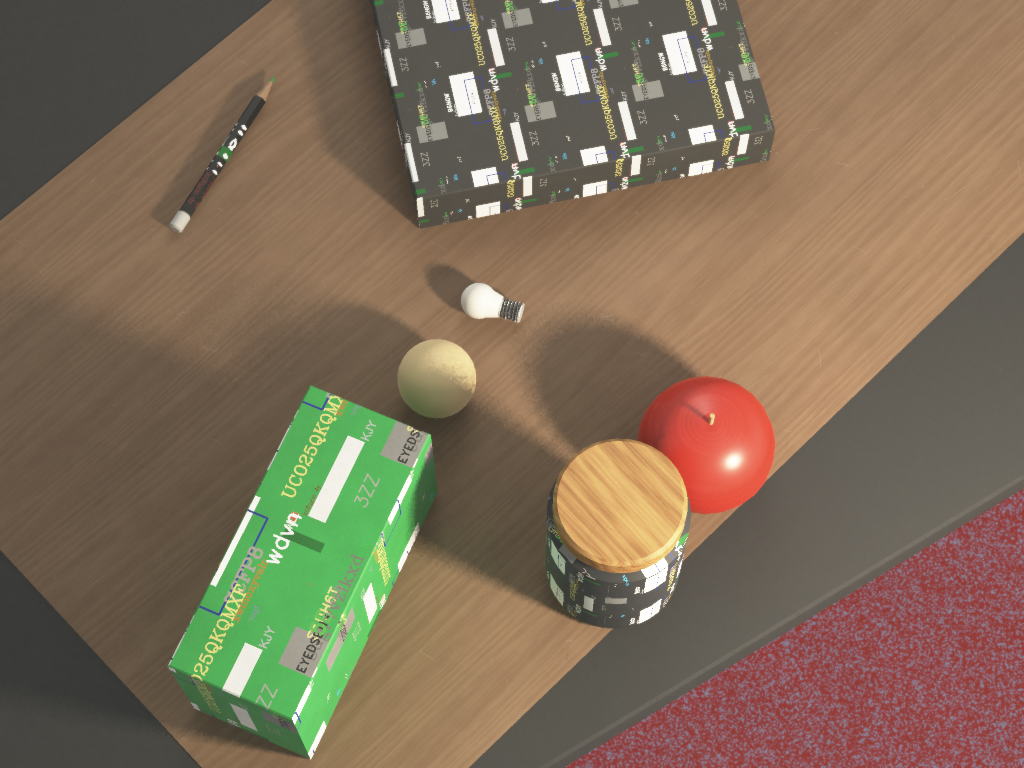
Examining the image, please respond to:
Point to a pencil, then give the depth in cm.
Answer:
[220, 159], 122.2 cm

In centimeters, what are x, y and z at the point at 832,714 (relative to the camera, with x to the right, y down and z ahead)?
(30.3, 31.3, 201.7)

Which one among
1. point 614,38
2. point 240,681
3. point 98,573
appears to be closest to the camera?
point 240,681

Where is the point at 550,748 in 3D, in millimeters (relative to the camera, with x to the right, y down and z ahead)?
(20, 189, 1102)

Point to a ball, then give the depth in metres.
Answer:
(436, 378), 1.135 metres

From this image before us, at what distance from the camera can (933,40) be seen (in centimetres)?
125.6

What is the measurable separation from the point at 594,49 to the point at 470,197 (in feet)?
0.373

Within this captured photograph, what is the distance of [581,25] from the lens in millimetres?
1219

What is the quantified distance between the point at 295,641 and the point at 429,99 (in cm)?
33.7

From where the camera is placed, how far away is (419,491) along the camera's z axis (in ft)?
3.616

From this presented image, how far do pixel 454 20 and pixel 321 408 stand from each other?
27.1 centimetres

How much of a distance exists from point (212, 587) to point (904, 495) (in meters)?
0.377

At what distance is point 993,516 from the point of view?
2089 millimetres

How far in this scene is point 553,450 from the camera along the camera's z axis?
1.163 metres

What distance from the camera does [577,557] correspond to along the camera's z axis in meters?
1.037

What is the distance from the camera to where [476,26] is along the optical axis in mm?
1219

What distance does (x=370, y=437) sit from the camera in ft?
3.511

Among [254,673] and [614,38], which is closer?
[254,673]

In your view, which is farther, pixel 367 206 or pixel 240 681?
pixel 367 206
